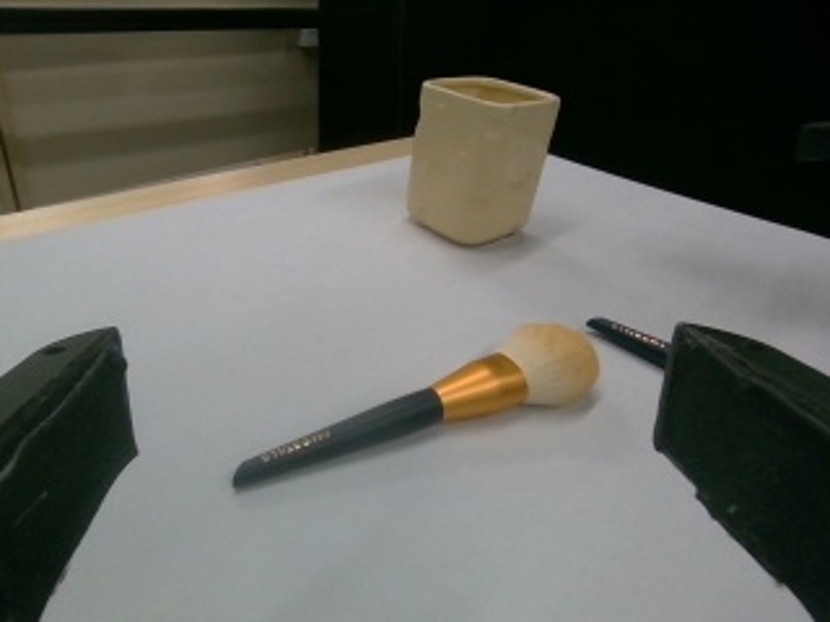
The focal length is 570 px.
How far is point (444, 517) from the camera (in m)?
0.22
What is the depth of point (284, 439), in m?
0.25
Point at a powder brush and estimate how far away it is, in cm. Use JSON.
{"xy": [538, 371], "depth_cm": 27.1}
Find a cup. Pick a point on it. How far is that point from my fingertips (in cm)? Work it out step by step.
Where the fingertips would meet: pixel (385, 348), depth ≈ 11.4 cm
Cup: pixel (488, 117), depth ≈ 37.7 cm
Forward = object depth − fingertip depth = 37.7 − 11.4 = 26.3 cm
Right of the fingertips ≈ 9.2 cm
Down from the fingertips ≈ -13.8 cm
Total distance = √(forward² + right² + down²) = √(26.3² + 9.2² + (-13.8)²) = 31.1 cm
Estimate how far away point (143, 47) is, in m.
1.43
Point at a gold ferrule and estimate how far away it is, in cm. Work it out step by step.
Pixel: (483, 387)
Edges: (472, 364), (489, 413)
Span in the image = √((489 − 472)² + (413 − 364)²) = 52 px
True span ≈ 2.4 cm
Depth = focal length × true span / span in the image = 570 × 2.4 / 52 = 26.3 cm
